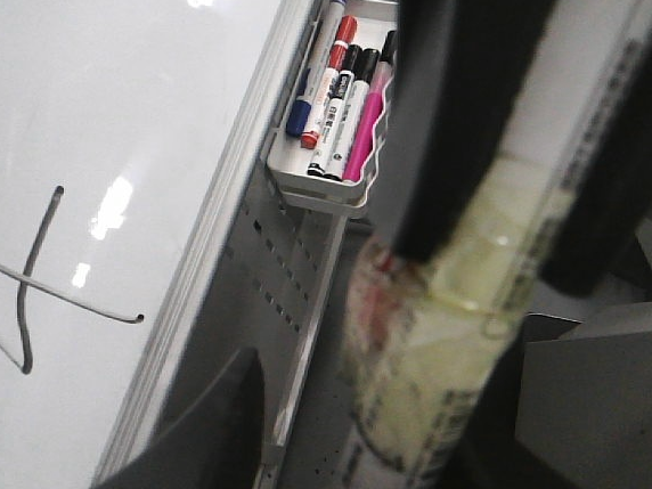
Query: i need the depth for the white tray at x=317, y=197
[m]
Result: 0.51 metres
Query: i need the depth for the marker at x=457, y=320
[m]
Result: 0.06 metres
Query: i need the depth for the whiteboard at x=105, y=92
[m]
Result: 0.27 metres
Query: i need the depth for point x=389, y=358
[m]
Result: 0.07 metres
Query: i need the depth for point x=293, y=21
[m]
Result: 0.35 metres
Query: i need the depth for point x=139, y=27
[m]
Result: 0.29 metres
